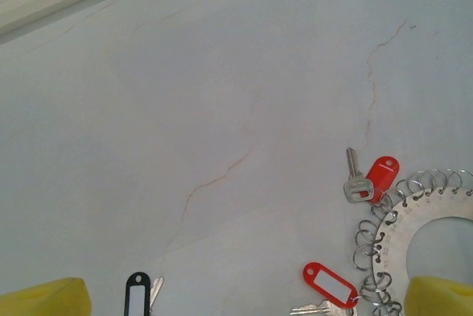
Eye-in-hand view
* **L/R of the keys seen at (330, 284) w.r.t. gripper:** right
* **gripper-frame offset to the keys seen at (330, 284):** right: 7.1 cm, then down: 12.4 cm, then forward: 12.9 cm
